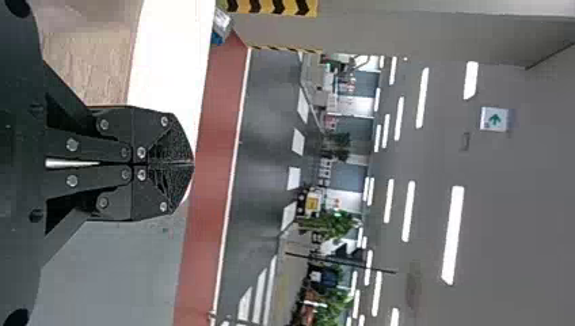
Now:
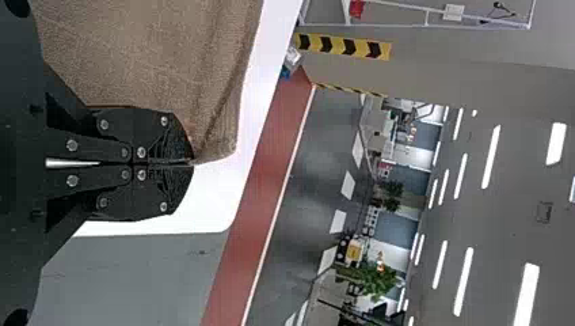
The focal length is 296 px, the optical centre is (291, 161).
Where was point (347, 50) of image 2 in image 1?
[276, 10]
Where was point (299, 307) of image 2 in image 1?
[268, 263]
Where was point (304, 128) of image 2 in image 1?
[246, 92]
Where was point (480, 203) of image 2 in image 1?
[416, 141]
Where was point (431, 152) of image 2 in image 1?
[372, 99]
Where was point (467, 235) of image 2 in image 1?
[408, 171]
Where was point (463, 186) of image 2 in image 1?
[401, 128]
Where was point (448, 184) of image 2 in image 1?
[389, 127]
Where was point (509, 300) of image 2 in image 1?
[443, 219]
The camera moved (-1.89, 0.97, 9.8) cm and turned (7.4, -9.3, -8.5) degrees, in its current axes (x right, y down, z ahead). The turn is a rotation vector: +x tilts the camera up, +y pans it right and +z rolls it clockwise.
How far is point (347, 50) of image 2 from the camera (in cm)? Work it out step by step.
In image 1: (276, 10)
Lens distortion: small
Corrected for the turn = (276, 10) rotated by (-7.4, 9.3, 8.5) degrees = (342, 57)
Disparity in y = 57 - 50 = 7 px, too small to triangulate
Depth by eye ≈ 227.9 cm
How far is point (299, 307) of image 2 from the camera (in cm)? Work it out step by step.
In image 1: (268, 263)
Lens distortion: small
Corrected for the turn = (268, 263) rotated by (-7.4, 9.3, 8.5) degrees = (298, 306)
Disparity in x = 298 - 299 = -1 px, too small to triangulate
Depth by eye ≈ 541.2 cm
